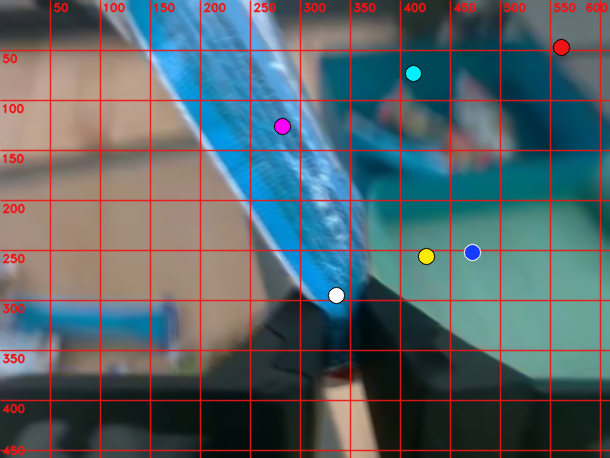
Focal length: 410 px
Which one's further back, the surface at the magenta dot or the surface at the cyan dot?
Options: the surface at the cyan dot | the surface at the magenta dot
the surface at the cyan dot

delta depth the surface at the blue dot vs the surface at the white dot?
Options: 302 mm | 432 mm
302 mm

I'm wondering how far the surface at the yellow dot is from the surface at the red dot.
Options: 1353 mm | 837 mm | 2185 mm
2185 mm

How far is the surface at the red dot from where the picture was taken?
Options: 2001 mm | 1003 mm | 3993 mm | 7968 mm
2001 mm

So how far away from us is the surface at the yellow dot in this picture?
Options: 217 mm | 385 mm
385 mm

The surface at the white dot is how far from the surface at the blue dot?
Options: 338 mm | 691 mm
338 mm

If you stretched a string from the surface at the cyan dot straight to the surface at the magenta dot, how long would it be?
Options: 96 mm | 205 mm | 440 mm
440 mm

